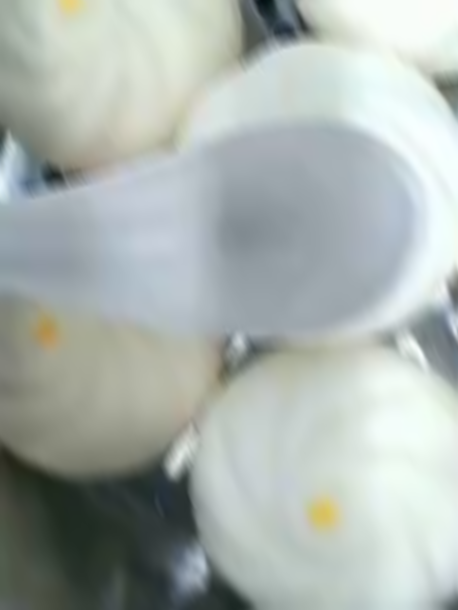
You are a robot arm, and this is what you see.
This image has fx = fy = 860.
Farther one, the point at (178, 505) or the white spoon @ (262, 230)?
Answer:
the point at (178, 505)
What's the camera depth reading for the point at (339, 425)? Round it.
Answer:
21 cm
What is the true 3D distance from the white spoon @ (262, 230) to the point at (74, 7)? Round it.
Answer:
11 cm
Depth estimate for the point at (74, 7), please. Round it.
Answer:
22 cm
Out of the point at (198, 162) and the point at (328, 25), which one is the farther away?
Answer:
the point at (328, 25)
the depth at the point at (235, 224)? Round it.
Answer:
14 cm
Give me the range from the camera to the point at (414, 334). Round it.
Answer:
24 cm
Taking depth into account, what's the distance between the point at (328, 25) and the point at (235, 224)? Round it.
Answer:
10 cm
